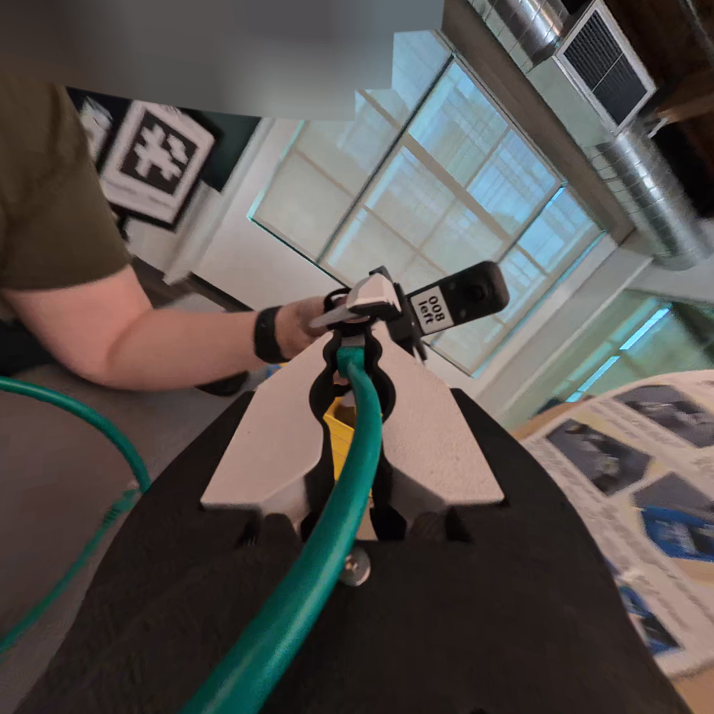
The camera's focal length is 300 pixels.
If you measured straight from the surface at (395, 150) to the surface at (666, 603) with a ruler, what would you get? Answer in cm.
Approximately 315.5 cm.
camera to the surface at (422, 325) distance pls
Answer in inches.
Approximately 11.5 in.
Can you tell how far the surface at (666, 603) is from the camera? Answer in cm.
Approximately 28.7 cm.
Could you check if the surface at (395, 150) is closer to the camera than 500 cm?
Yes.
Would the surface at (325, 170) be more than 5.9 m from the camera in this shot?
No.
